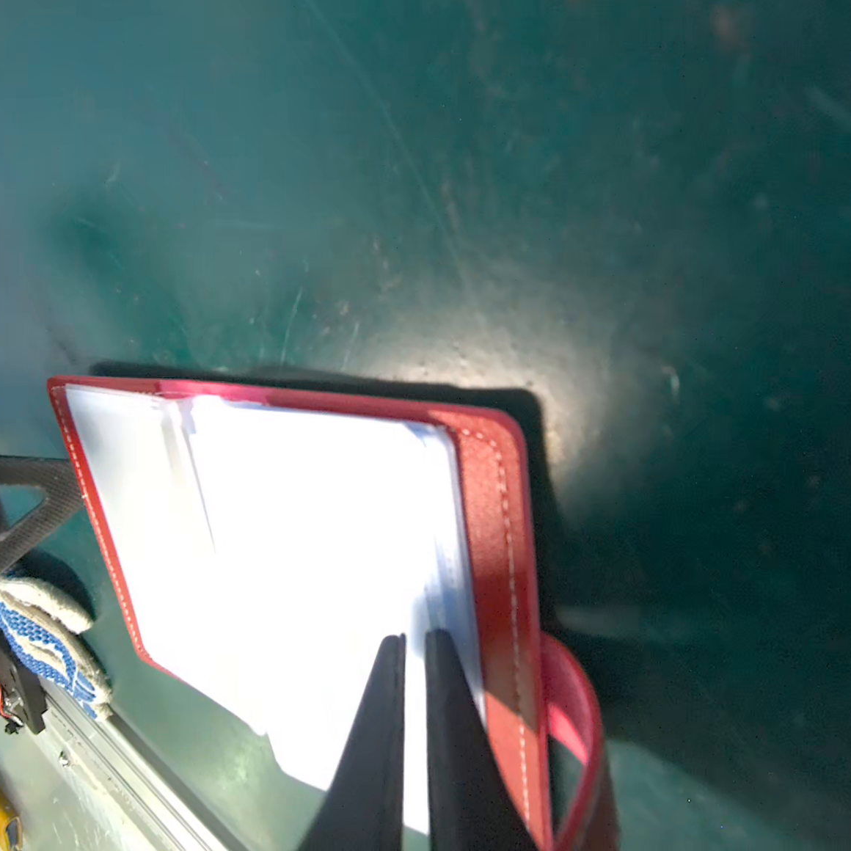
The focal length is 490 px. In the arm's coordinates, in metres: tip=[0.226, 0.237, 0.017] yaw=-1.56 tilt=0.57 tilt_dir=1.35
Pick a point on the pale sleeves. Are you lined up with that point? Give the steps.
Pale sleeves: at (293, 549)
Where the gripper would land: (432, 672)
Offset right in the image ≈ -0.034 m
Offset up in the image ≈ 0.013 m
Image right, in the arm's axes = (cos(yaw), sin(yaw)) = (cos(-1.56), sin(-1.56)) = (0.011, -1.000)
Image up, in the arm's axes = (-sin(yaw), cos(yaw)) = (1.000, 0.011)
Move = offset right × image right + offset up × image up = -0.034 × (0.011, -1.000) + 0.013 × (1.000, 0.011) = (0.013, 0.034) m
Goal = tip + move = (0.226, 0.237) + (0.013, 0.034) = (0.239, 0.271) m
Distance to move = √(0.013² + 0.034²) = 0.036 m
Lined up (within 0.02 m)? 0.036 ≥ 0.02, so no
